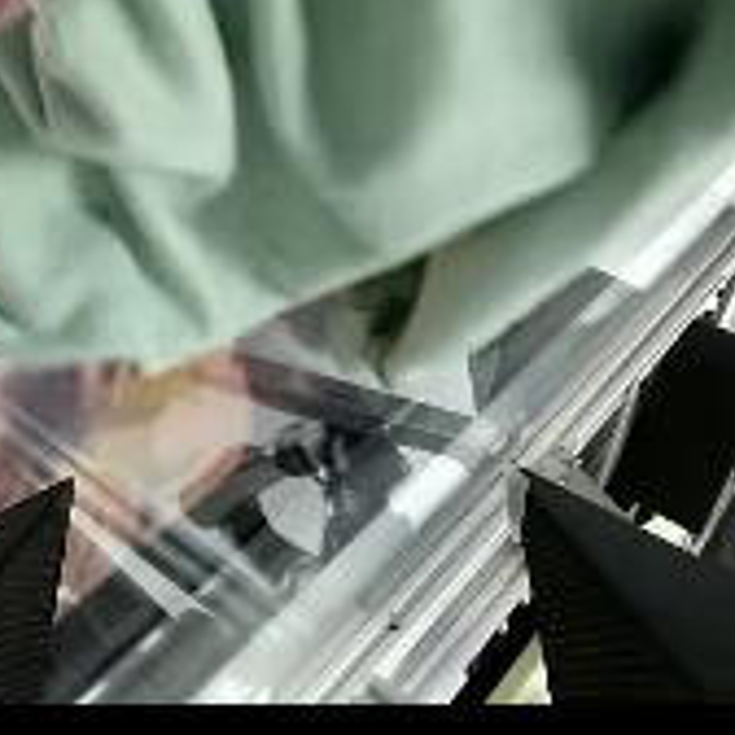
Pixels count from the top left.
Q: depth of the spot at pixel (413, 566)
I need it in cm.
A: Looks like 55 centimetres.
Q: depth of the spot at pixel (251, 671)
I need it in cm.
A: Looks like 43 centimetres.
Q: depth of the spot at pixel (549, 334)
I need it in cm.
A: Looks like 56 centimetres.
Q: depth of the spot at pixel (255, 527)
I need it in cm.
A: Looks like 42 centimetres.
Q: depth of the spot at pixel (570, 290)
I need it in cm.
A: Looks like 57 centimetres.
